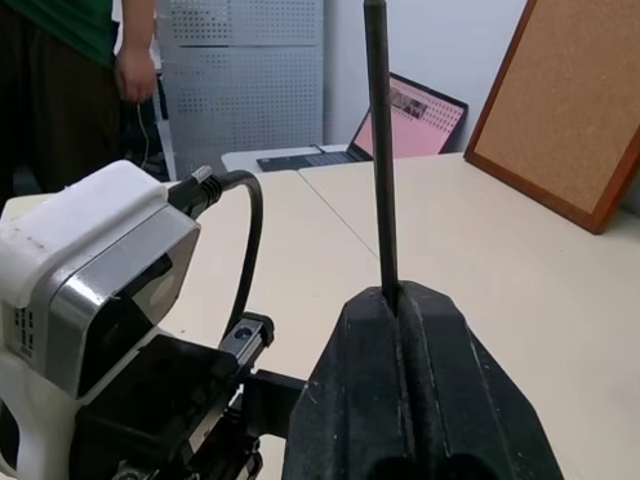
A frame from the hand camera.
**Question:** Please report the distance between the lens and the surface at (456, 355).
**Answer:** Approximately 7.0 cm.

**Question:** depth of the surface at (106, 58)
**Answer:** Approximately 100.4 cm.

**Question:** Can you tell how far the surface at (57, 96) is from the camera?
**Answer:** Approximately 99.7 cm.

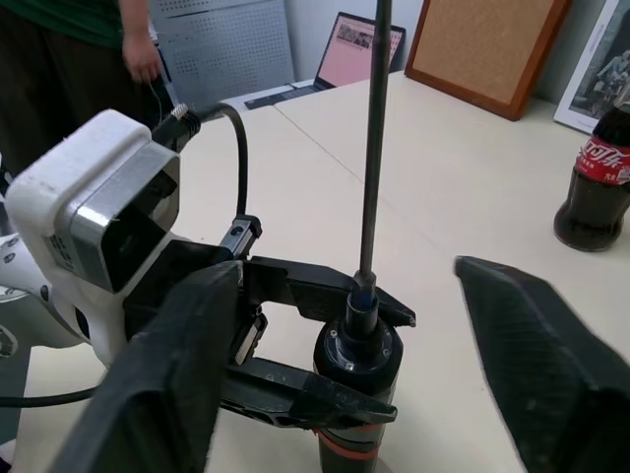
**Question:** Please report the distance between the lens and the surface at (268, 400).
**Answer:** Approximately 13.5 cm.

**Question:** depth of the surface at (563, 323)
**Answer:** Approximately 6.7 cm.

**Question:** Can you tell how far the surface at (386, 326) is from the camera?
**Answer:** Approximately 14.8 cm.

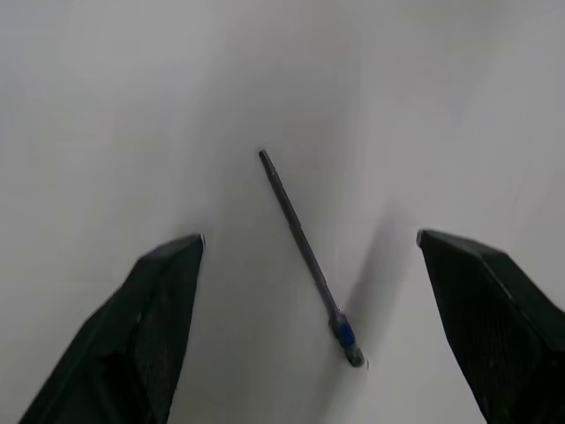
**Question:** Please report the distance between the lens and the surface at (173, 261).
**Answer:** Approximately 7.8 cm.

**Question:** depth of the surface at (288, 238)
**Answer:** Approximately 13.0 cm.

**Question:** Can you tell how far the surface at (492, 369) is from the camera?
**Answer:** Approximately 6.8 cm.

